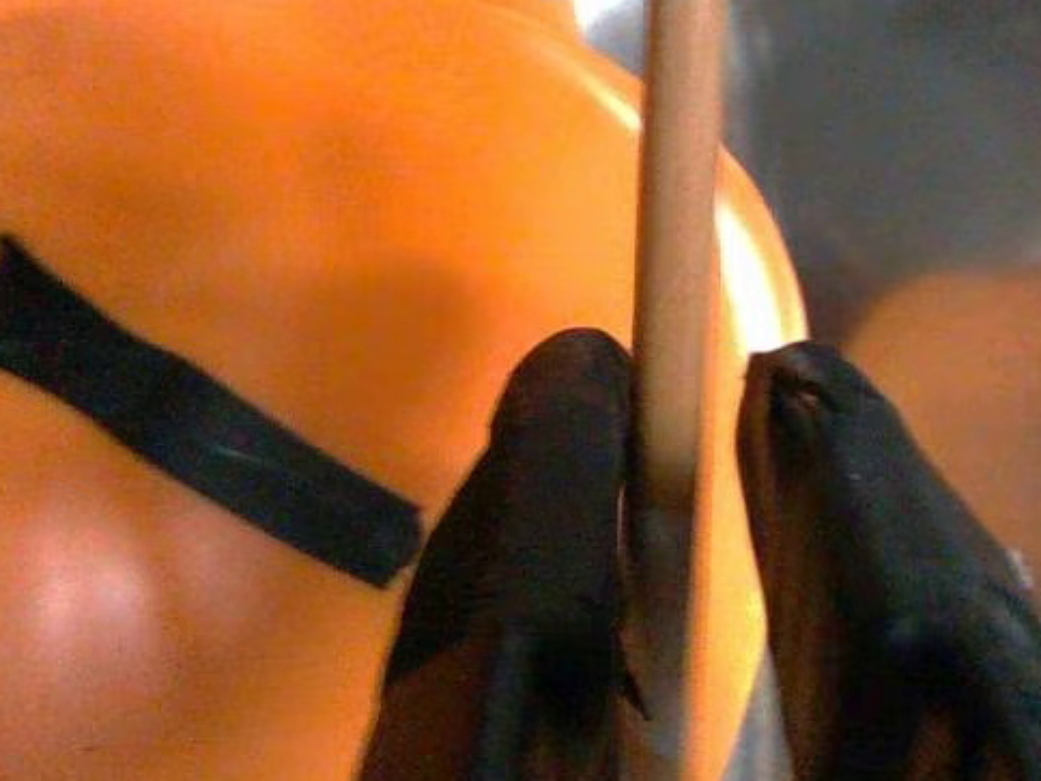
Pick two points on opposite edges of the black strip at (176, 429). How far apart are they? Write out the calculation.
Actual size ~ 1.7 cm
Endpoints: (153, 465), (211, 377)
Size in pixels = sqrt((211 - 153)**2 + (465 - 377)**2) = 105 px
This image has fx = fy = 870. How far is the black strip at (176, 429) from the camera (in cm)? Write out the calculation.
Distance from the camera = focal length * actual size / size in pixels = 870 * 1.7 / 105 = 14.1 cm
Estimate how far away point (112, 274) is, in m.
0.146
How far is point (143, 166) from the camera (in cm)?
14.6
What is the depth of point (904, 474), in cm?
7.1
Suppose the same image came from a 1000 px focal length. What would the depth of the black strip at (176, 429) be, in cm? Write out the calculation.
Distance from the camera = focal length * actual size / size in pixels = 1000 * 1.7 / 105 = 16.2 cm
